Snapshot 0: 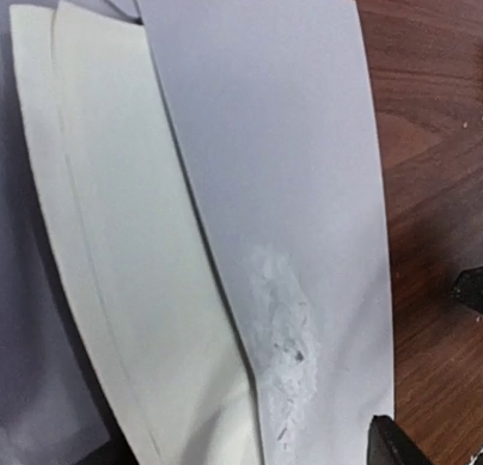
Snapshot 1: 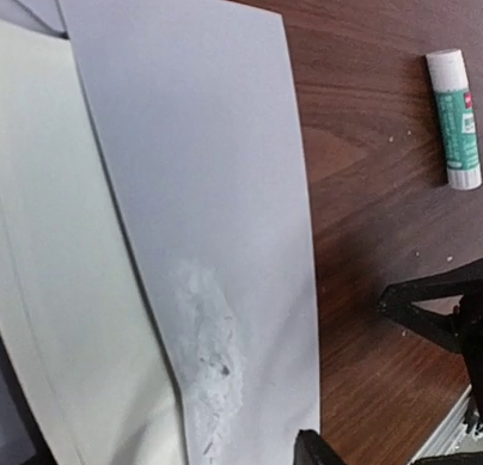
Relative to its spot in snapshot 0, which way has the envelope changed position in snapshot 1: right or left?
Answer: left
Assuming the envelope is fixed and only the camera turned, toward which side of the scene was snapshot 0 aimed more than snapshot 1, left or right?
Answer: left
